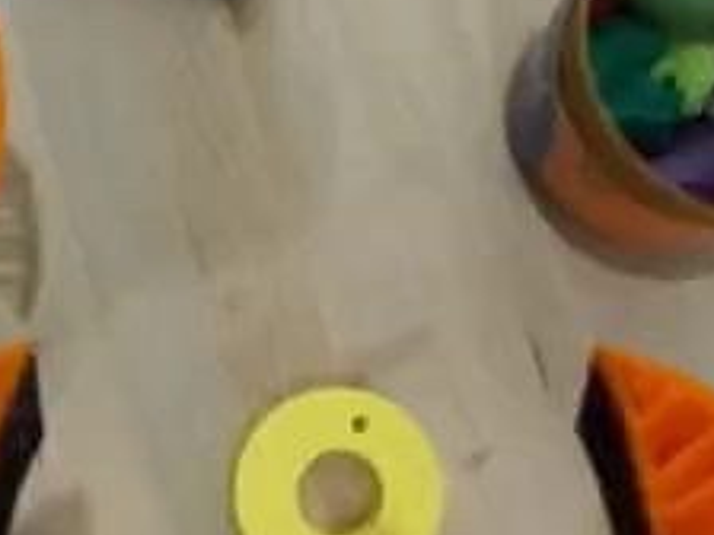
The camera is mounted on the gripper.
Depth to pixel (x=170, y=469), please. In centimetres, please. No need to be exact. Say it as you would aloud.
forty-eight centimetres

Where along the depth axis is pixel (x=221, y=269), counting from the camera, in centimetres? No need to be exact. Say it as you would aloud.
fifty centimetres

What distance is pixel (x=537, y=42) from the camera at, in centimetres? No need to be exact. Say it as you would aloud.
fifty-one centimetres

